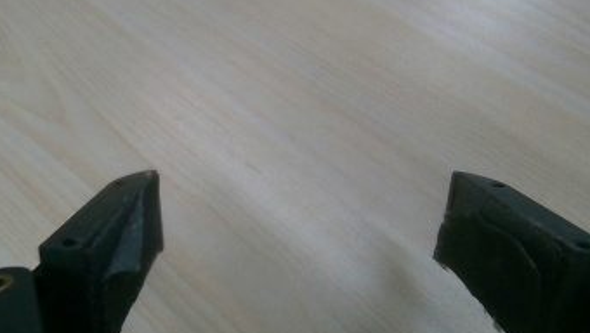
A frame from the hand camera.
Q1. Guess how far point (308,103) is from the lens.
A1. 14.8 cm

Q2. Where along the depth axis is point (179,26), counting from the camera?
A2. 16.2 cm

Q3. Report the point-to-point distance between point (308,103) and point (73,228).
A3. 10.1 cm

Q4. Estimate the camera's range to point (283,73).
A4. 15.3 cm

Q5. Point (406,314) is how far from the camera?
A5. 11.9 cm

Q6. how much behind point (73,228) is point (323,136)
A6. 7.7 cm

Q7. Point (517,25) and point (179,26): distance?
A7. 14.5 cm

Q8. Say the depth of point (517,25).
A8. 16.6 cm

